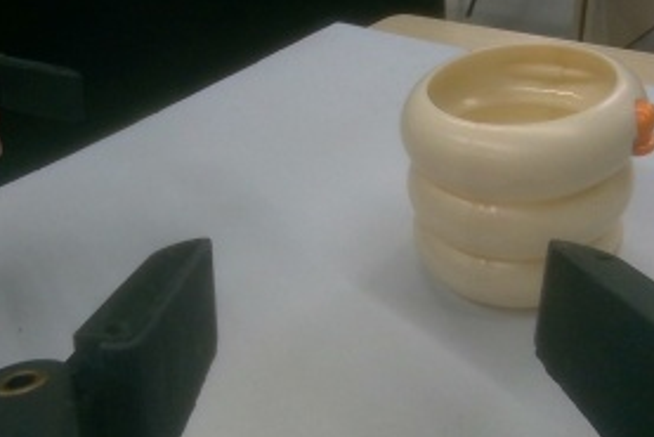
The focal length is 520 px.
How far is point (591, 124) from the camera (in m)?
0.193
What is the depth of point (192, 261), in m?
0.085
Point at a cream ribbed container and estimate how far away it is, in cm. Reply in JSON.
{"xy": [548, 100], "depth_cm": 26.4}
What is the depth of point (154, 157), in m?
0.446
